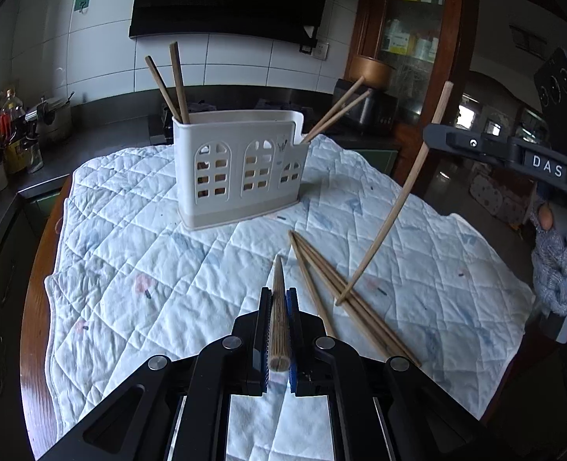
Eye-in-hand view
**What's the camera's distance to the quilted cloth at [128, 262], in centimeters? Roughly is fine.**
I'd say 25 cm.

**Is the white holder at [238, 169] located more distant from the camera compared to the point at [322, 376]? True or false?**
True.

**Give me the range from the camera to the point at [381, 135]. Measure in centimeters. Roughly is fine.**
It's about 106 cm away.

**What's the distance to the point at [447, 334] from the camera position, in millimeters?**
Its depth is about 231 mm.

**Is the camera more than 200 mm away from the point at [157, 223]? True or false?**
True.

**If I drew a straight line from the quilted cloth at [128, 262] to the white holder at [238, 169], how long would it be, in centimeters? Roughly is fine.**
18 cm

